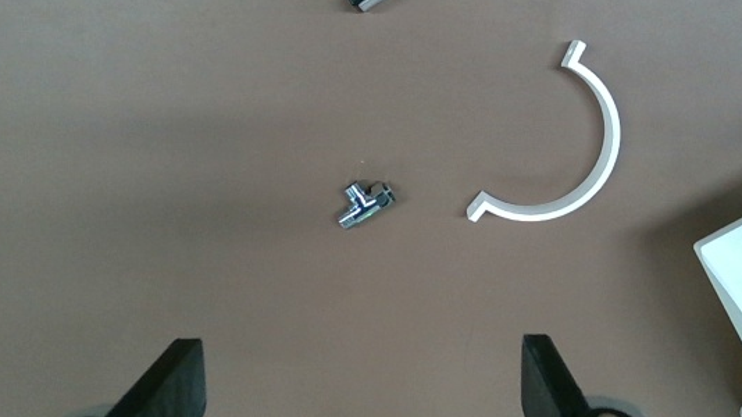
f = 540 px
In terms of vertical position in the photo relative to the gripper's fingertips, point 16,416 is further down.
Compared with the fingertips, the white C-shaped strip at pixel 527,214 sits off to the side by 5 inches to the right.
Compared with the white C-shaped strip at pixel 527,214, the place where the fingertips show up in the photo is lower.
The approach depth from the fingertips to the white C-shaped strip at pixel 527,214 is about 14 inches.
